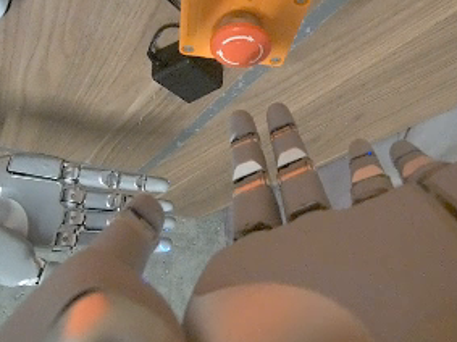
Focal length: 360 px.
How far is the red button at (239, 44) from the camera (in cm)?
23.0
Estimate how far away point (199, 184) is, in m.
0.712
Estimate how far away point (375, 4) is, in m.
0.312
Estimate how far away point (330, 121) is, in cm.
49.6
